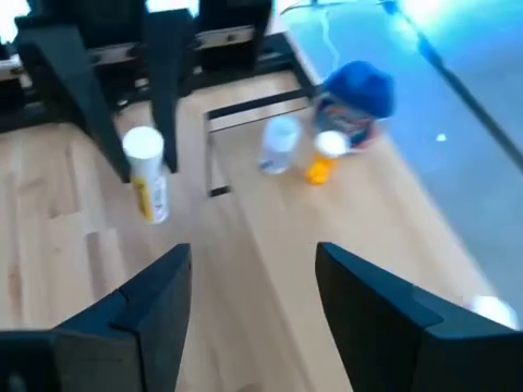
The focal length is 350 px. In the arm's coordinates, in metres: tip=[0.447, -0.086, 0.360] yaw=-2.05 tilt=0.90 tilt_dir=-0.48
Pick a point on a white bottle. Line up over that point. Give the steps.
White bottle: at (282, 129)
Going straight down, the gripper lands at: (231, 367)
Gap right in the picture ≈ 0.045 m
Gap up in the picture ≈ 0.190 m
Picture right, in the arm's axes = (cos(yaw), sin(yaw)) = (cos(-2.05), sin(-2.05)) = (-0.461, -0.887)
Picture up, in the arm's axes = (-sin(yaw), cos(yaw)) = (0.887, -0.461)
Move = gap right · picture right + gap up · picture up = 0.045 · (-0.461, -0.887) + 0.190 · (0.887, -0.461) = (0.148, -0.128) m
Goal = tip + move = (0.447, -0.086) + (0.148, -0.128) = (0.595, -0.214) m
Distance to move = √(0.148² + (-0.128)²) = 0.196 m
Lined up already (within 0.02 m)? 0.196 ≥ 0.02, so no
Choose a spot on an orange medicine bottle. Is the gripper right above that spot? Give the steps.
Orange medicine bottle: at (331, 143)
Going straight down, the gripper lands at: (231, 367)
Gap right in the picture ≈ 0.089 m
Gap up in the picture ≈ 0.171 m
Picture right, in the arm's axes = (cos(yaw), sin(yaw)) = (cos(-2.05), sin(-2.05)) = (-0.461, -0.887)
Picture up, in the arm's axes = (-sin(yaw), cos(yaw)) = (0.887, -0.461)
Move = gap right · picture right + gap up · picture up = 0.089 · (-0.461, -0.887) + 0.171 · (0.887, -0.461) = (0.111, -0.158) m
Goal = tip + move = (0.447, -0.086) + (0.111, -0.158) = (0.558, -0.244) m
Distance to move = √(0.111² + (-0.158)²) = 0.193 m
Lined up (within 0.02 m)? 0.193 ≥ 0.02, so no
